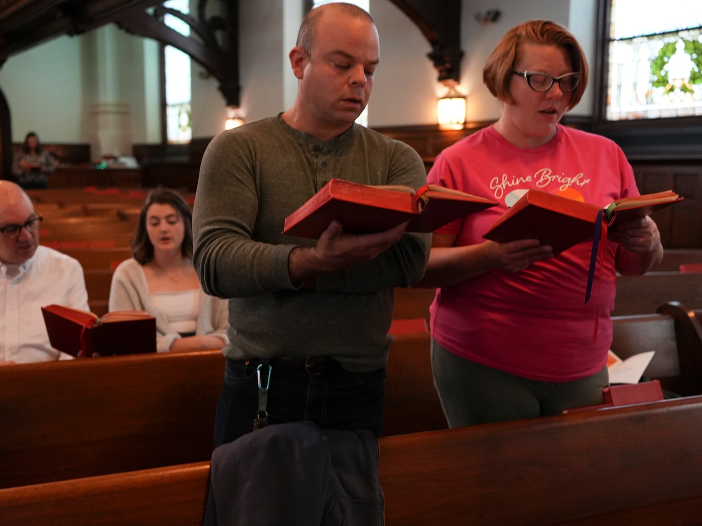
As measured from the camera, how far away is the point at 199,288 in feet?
9.27

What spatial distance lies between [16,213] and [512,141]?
6.11 ft

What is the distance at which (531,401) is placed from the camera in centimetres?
151

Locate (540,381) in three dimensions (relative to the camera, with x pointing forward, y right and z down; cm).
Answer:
(150, 41, 26)

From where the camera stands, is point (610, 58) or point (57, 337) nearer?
point (57, 337)

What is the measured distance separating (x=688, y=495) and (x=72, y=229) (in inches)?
186

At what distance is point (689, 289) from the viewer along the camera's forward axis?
3662 millimetres

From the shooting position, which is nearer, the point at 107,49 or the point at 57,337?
the point at 57,337

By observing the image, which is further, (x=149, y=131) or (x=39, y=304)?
(x=149, y=131)

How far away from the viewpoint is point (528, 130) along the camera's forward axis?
59.9 inches

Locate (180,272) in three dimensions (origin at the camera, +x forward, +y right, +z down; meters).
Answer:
(2.87, -0.72, 0.04)

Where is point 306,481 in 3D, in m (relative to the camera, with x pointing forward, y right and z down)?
(1.14, -0.08, 0.37)

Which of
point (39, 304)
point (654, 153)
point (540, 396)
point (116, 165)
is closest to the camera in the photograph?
point (540, 396)

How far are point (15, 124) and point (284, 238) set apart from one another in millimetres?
14593

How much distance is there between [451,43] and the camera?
298 inches

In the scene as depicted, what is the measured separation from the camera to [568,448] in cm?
146

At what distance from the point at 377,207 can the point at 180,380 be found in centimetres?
131

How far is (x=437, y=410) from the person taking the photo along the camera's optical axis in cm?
239

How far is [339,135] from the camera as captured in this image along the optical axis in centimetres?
123

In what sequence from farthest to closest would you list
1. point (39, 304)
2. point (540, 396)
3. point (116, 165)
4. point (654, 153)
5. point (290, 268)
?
point (116, 165) > point (654, 153) > point (39, 304) > point (540, 396) > point (290, 268)

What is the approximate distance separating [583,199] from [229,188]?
0.79 m

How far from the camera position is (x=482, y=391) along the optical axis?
59.7 inches

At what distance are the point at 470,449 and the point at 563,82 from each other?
0.81 metres
